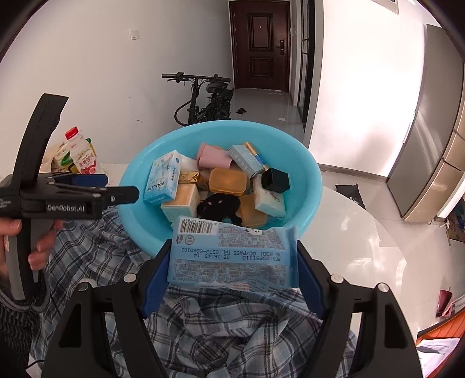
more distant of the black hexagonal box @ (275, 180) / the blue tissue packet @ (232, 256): black hexagonal box
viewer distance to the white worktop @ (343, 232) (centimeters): 29
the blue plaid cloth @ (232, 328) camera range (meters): 0.17
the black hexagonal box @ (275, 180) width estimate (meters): 0.05
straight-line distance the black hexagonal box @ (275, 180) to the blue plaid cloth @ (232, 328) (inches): 9
